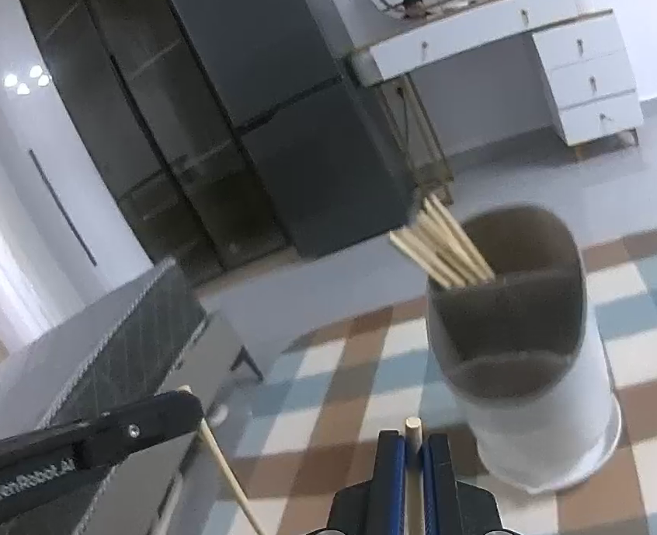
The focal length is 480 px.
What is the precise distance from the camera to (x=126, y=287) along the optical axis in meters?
1.271

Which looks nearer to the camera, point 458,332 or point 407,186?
point 458,332

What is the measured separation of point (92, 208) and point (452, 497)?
8.502 ft

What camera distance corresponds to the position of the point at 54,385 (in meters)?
0.890

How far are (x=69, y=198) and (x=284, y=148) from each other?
1324 mm

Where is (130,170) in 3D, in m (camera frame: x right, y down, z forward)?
(-0.957, -0.474, 2.137)

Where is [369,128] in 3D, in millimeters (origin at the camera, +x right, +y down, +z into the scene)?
(140, -522, 1749)

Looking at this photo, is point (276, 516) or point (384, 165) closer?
point (276, 516)

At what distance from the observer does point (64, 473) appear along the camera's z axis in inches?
4.82

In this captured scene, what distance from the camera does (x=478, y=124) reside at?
6.939ft

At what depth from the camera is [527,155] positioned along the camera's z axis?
1966 mm

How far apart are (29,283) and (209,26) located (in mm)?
1708

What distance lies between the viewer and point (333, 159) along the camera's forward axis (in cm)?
180.7

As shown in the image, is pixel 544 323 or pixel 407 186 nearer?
pixel 544 323

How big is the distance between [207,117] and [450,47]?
101.1 cm

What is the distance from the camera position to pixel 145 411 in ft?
0.596

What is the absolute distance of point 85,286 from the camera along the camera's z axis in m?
2.568
